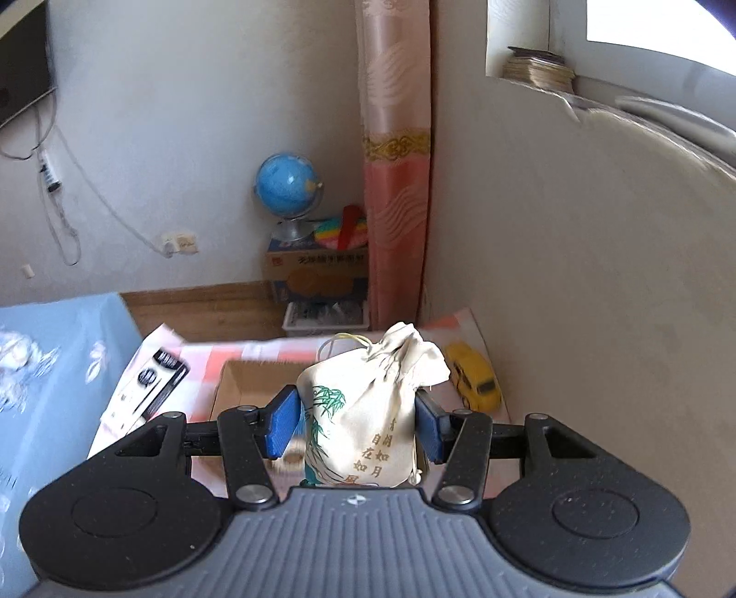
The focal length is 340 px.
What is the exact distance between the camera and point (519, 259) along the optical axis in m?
0.36

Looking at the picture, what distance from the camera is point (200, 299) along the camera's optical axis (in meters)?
1.44

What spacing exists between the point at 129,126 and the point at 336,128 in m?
0.78

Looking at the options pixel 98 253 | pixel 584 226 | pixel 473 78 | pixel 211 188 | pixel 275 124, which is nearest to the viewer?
pixel 584 226

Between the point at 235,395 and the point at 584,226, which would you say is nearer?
the point at 584,226

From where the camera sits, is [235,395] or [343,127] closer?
[235,395]

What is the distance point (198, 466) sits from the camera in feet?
1.18

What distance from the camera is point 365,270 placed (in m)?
1.09

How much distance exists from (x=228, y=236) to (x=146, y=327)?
0.59 meters

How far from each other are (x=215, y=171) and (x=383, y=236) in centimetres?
70.7

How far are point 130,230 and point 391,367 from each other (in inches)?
58.67

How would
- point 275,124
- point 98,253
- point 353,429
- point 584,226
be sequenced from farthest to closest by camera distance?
1. point 98,253
2. point 275,124
3. point 584,226
4. point 353,429

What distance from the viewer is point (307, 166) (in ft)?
3.14

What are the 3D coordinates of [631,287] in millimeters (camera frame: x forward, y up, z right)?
(181, 20, 189)

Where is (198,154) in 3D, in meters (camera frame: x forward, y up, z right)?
(1.023, 0.575, -0.566)

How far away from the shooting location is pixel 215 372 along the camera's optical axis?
1.534ft

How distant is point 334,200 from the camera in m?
1.18

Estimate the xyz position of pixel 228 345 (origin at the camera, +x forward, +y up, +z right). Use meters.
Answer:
(0.502, -0.045, -0.201)

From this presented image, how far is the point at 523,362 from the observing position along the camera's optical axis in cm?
36.1

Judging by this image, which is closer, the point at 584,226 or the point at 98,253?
the point at 584,226

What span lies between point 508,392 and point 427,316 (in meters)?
0.52

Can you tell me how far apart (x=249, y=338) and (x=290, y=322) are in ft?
0.84

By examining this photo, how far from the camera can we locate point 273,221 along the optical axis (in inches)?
48.21
